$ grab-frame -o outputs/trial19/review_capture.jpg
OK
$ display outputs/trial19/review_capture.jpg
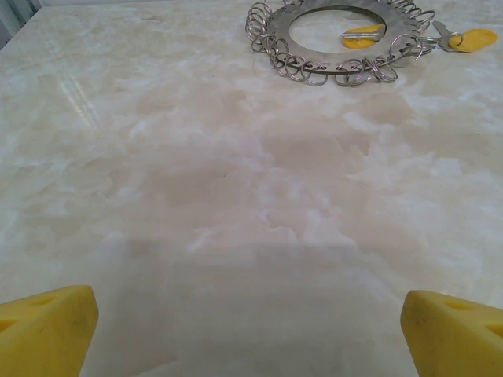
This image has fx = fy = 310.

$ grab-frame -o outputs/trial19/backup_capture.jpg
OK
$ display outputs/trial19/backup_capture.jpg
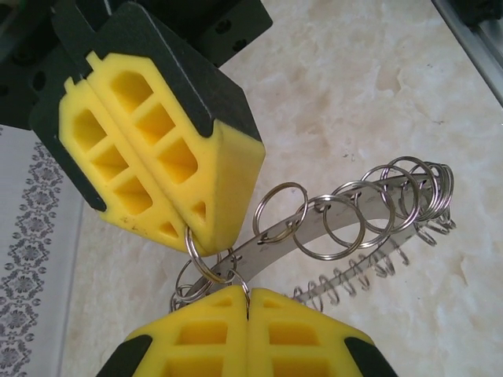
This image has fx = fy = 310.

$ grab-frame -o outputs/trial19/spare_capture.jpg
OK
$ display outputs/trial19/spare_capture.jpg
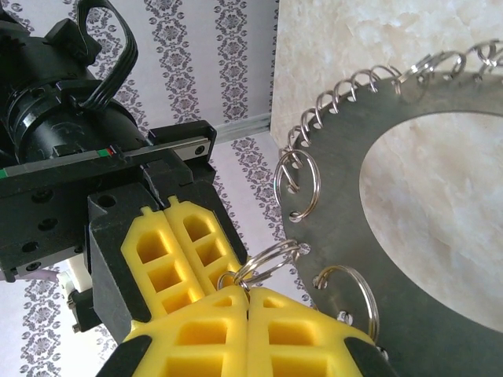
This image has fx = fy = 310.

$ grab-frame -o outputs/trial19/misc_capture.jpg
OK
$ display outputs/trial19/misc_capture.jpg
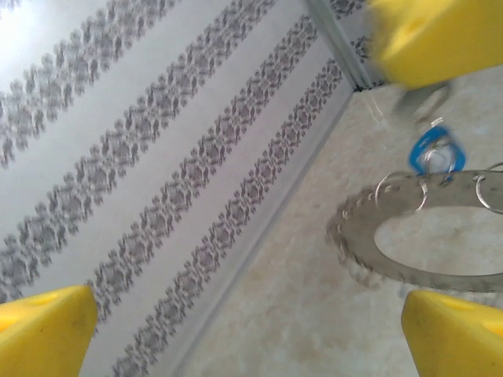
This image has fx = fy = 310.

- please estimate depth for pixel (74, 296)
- Pixel (74, 296) sits about 0.085 metres away.
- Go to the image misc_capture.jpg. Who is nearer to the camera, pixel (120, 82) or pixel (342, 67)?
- pixel (120, 82)
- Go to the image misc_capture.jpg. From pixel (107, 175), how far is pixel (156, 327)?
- 0.299 metres
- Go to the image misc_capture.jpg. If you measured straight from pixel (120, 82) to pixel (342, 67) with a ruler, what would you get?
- Somewhere around 0.591 metres.
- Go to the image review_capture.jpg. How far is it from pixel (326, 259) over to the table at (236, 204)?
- My estimate is 0.058 metres.
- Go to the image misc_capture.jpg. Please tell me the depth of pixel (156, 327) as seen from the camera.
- The camera is 0.582 metres from pixel (156, 327).
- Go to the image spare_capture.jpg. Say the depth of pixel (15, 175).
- Depth: 0.096 metres.
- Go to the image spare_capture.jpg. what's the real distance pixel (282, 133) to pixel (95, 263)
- Close to 0.683 metres.
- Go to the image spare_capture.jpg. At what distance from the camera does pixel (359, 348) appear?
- Its depth is about 0.060 metres.
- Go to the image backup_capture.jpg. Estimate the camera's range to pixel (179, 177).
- The camera is 0.090 metres from pixel (179, 177).
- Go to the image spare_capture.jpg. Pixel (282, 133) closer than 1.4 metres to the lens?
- Yes.
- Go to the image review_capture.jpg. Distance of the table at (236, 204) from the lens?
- I'd say 0.179 metres.
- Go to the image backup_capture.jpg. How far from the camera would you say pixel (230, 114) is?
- It's 0.093 metres away.
